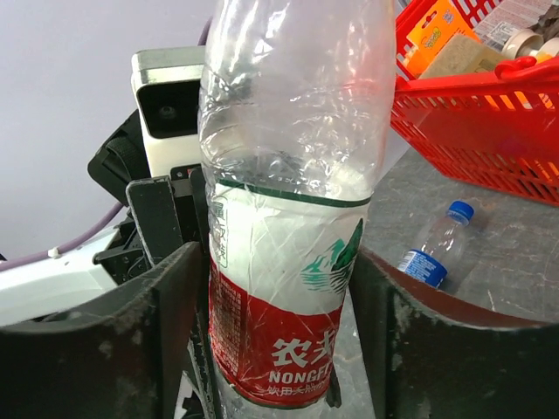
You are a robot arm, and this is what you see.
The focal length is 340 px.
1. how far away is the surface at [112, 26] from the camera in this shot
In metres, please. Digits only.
0.580
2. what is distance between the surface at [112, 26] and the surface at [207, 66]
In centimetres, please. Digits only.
60.8
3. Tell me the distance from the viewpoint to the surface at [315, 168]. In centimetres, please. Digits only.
9.6
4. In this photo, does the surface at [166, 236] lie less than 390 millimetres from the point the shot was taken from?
Yes.
